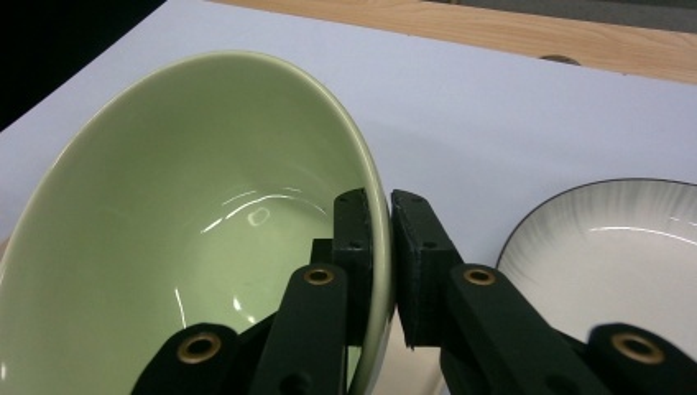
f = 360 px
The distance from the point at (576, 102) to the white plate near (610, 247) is 5.2 in.
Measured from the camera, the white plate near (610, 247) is 8.4 in away.
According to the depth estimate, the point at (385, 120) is 12.5 in from the camera.
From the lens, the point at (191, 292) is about 5.4 in away.
